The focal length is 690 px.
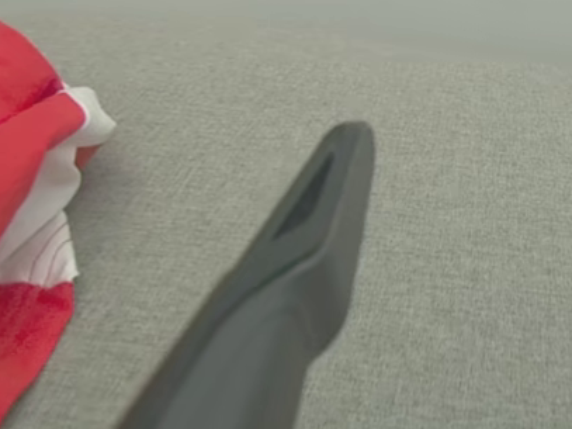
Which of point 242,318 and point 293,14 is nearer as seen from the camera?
point 242,318

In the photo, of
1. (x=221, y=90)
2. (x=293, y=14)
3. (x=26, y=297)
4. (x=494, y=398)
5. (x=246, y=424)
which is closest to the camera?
(x=246, y=424)

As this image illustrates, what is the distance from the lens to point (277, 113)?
34.8cm

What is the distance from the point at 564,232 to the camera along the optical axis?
0.26 metres

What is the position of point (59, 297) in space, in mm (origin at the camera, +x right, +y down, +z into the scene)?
(-69, 25, 262)

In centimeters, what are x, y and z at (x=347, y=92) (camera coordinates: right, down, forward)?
(2.9, -6.2, 36.2)

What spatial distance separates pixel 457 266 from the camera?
255 millimetres

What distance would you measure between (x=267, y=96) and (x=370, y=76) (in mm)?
56

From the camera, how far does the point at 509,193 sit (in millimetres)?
284

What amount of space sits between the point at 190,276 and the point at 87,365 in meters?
0.04

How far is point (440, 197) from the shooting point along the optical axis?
286 mm

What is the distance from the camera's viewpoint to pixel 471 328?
0.23m

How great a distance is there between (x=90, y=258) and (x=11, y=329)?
0.04 m

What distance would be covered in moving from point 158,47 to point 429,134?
17.3cm

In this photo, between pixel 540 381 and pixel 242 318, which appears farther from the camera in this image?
pixel 540 381

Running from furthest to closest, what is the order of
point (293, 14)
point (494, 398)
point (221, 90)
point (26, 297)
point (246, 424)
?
1. point (293, 14)
2. point (221, 90)
3. point (26, 297)
4. point (494, 398)
5. point (246, 424)

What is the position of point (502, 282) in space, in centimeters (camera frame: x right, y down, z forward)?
(7.6, 2.6, 24.7)

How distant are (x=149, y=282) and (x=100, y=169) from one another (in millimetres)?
73

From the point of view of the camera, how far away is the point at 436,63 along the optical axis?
0.39m

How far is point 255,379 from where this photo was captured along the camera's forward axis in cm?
7.4

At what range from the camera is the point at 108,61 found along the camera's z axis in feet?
1.33

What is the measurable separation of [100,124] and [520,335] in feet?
0.55

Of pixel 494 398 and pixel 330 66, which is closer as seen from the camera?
pixel 494 398
